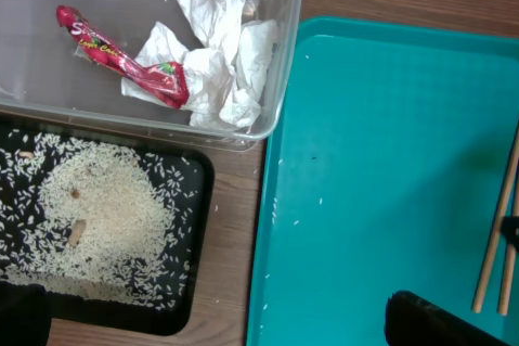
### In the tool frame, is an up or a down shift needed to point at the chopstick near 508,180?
down

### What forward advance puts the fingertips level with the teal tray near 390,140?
29 centimeters

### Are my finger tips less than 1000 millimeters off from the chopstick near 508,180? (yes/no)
yes

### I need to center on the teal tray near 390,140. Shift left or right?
right

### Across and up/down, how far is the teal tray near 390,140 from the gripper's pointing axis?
right by 19 centimeters and down by 6 centimeters

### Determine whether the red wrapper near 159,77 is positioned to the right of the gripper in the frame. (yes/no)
no

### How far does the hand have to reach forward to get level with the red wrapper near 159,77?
28 centimeters

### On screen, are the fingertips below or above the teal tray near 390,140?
below

